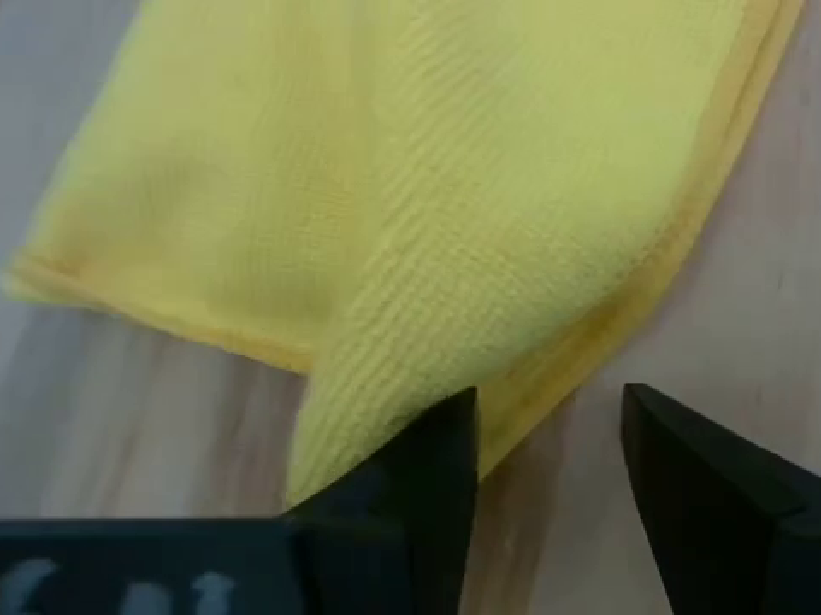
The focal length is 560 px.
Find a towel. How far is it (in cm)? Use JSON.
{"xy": [310, 214], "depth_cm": 12.3}
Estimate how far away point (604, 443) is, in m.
0.108
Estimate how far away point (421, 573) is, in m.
0.061
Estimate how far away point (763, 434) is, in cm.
10.2
